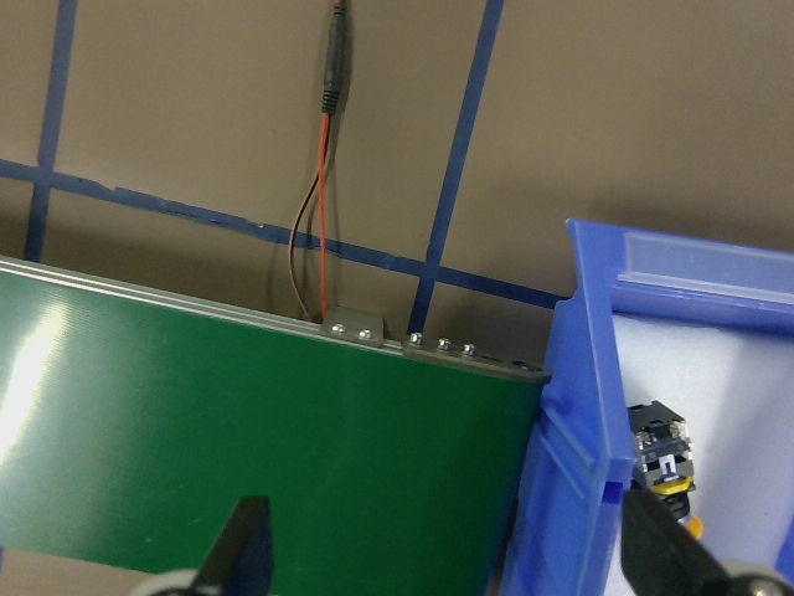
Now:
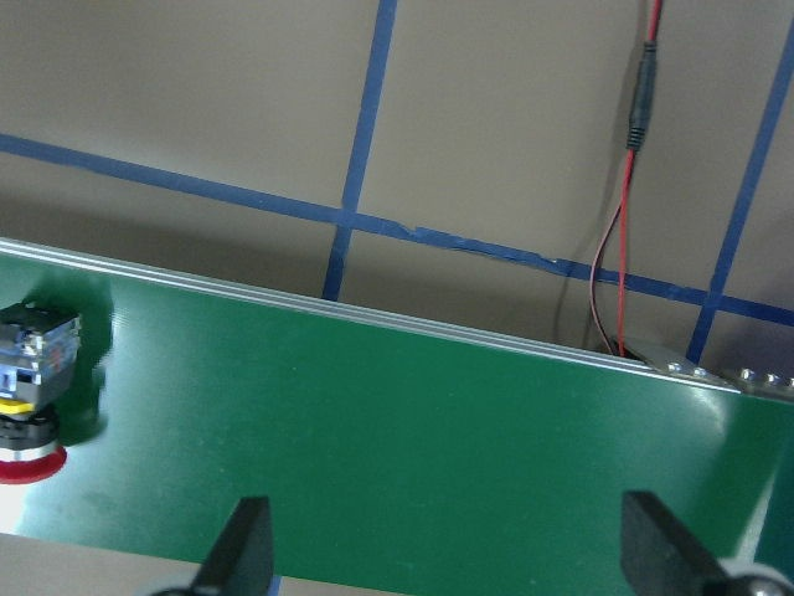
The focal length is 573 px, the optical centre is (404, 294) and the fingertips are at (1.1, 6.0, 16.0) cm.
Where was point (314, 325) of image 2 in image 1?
out of view
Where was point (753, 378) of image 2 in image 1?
[422, 342]
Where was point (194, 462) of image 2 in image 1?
out of view
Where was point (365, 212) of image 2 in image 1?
[62, 171]
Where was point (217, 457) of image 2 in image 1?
out of view
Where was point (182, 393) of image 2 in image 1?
out of view
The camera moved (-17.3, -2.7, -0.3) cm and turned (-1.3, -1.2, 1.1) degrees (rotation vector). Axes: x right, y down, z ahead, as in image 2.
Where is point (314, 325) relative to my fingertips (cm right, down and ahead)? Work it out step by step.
Same point in image 1: out of view, so can't triangulate
Depth by eye ≈ 28.4 cm
Right of the camera = (x - centre x) · depth / focal length = (314 - 404) · 28.4 / 573 = -4.5 cm
Down from the camera = (y - centre y) · depth / focal length = (325 - 294) · 28.4 / 573 = 1.5 cm
Offset = (right, down, depth) - fingertips = (-4.5, 1.5, 28.4) - (1.1, 6.0, 16.0) = (-5.6, -4.5, 12.4) cm
Is that point where the fingertips would close? no
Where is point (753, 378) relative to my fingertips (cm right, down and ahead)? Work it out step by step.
Same point in image 1: (422, 342)
Lens distortion: small
Without the rotation = (422, 342) rotated by (1.3, 1.2, -1.1) degrees = (435, 328)
Shift in x = 435 - 753 = -318 px
Pixels from centre = 435 - 404 = 31 px
Depth = (focal length · move right - pixels from centre · move ahead) / shift = (573 · (-17.3) - 31 · (-0.3)) / (-318) = (-9912.9 - (-9.3)) / (-318) = -9903.6 / (-318) = 31.1 cm
Right of the camera = (x - centre x) · depth / focal length = (753 - 404) · 31.1 / 573 = 18.9 cm
Down from the camera = (y - centre y) · depth / focal length = (378 - 294) · 31.1 / 573 = 4.6 cm
Offset = (right, down, depth) - fingertips = (18.9, 4.6, 31.1) - (1.1, 6.0, 16.0) = (17.8, -1.4, 15.1) cm
Is that point where the fingertips would close? no
